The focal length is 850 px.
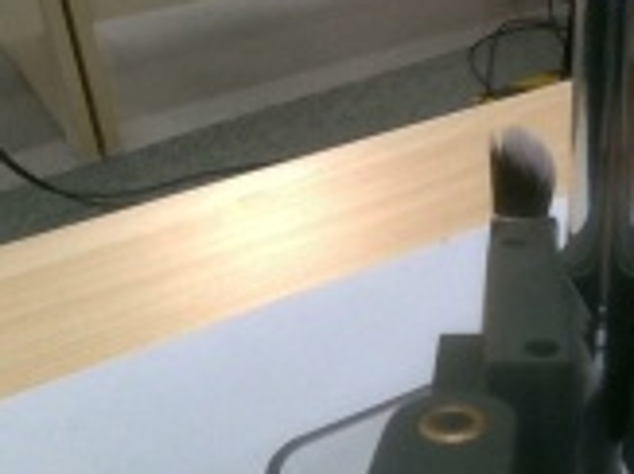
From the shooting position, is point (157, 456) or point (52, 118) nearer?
point (157, 456)

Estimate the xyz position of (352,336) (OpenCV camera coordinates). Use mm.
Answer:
(13, 33, 287)

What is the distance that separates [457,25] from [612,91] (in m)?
1.905

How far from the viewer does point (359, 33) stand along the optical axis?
5.907 ft

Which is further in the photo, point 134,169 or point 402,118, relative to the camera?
point 402,118

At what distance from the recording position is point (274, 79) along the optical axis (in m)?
1.715

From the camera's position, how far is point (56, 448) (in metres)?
0.260

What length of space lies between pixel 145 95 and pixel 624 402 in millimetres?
1574

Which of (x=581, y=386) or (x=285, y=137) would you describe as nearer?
(x=581, y=386)

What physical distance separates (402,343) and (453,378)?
0.657 feet

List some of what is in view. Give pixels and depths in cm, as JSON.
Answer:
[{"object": "makeup brush", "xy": [616, 64], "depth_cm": 7.5}]

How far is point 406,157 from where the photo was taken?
40.2 centimetres

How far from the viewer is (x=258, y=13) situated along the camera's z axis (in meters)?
1.755

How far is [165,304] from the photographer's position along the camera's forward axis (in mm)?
335

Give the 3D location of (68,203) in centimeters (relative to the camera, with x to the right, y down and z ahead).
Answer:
(-38.9, -5.4, 149.1)

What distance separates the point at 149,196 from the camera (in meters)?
1.473

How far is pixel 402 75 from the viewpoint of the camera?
5.844 ft

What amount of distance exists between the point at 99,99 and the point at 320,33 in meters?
0.501
